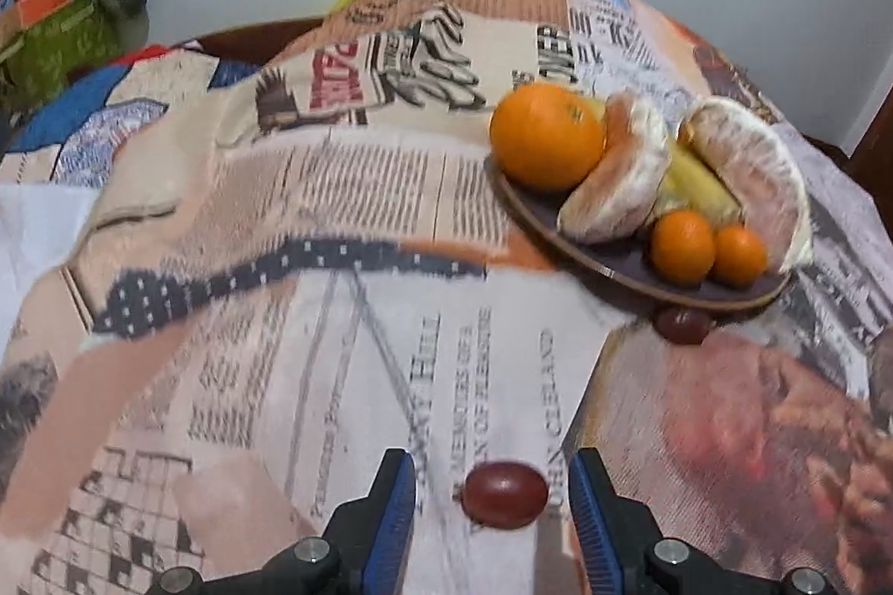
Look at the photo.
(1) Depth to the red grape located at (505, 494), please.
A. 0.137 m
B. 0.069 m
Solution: A.
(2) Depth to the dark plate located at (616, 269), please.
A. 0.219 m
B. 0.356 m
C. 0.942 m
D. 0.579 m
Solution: A.
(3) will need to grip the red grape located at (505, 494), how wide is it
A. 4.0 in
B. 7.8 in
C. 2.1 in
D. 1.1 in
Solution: D.
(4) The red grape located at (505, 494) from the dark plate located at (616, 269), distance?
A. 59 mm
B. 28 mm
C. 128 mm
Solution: C.
